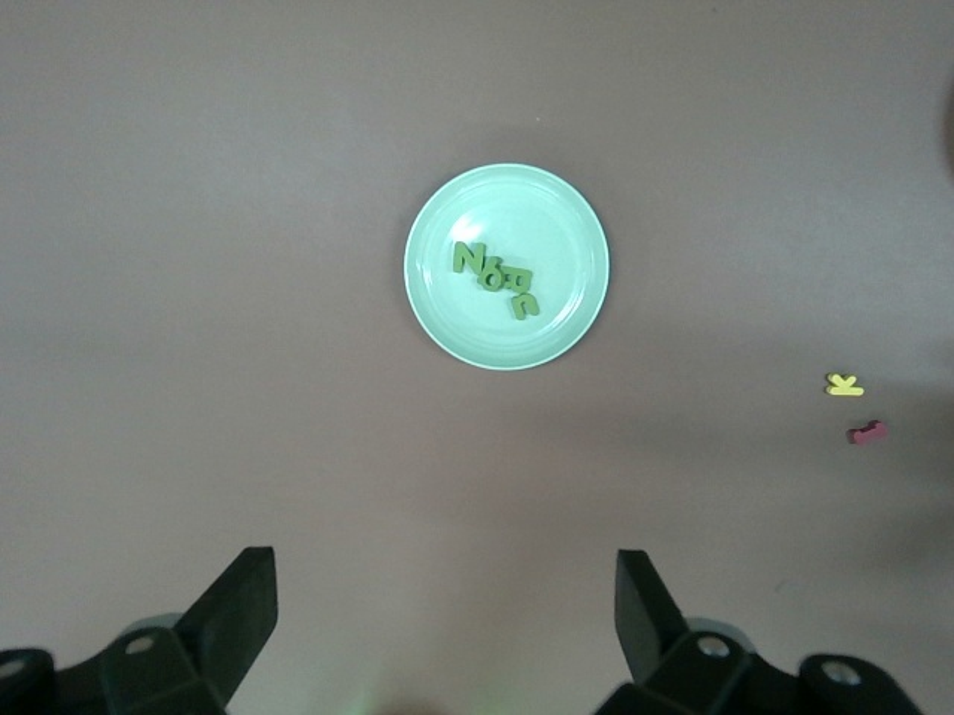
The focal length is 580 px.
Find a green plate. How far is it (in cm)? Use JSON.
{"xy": [534, 224], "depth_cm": 57.2}
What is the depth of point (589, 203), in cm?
57.1
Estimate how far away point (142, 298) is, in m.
0.608
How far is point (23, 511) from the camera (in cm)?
66.3
